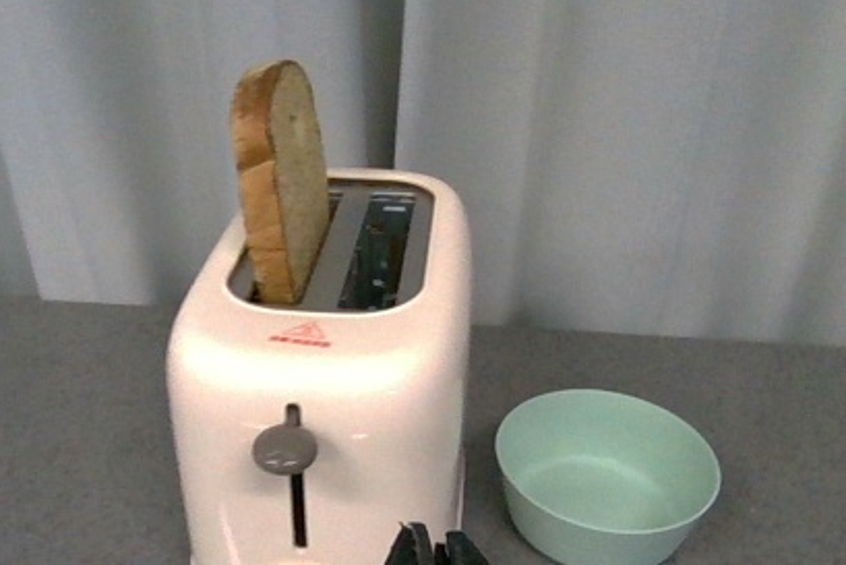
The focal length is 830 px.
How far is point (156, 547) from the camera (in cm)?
45.2
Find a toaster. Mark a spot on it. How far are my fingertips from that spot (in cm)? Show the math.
Where the fingertips would meet: pixel (425, 558), depth ≈ 10.2 cm
Toaster: pixel (315, 437), depth ≈ 30.6 cm
Forward = object depth - fingertip depth = 30.6 - 10.2 = 20.4 cm
Right of the fingertips ≈ -2.3 cm
Down from the fingertips ≈ -0.2 cm
Straight-line distance = √(forward² + right² + down²) = √(20.4² + (-2.3)² + (-0.2)²) = 20.5 cm
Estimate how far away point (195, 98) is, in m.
0.591
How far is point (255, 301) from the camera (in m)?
0.377
